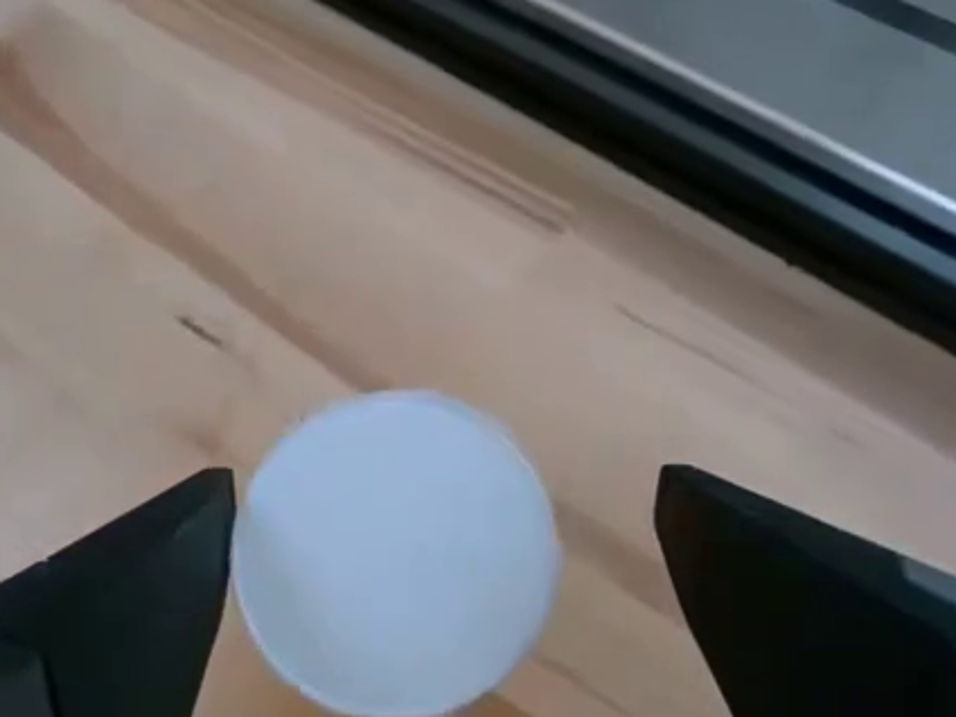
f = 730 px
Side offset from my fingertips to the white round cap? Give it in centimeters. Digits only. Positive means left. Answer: +0.9
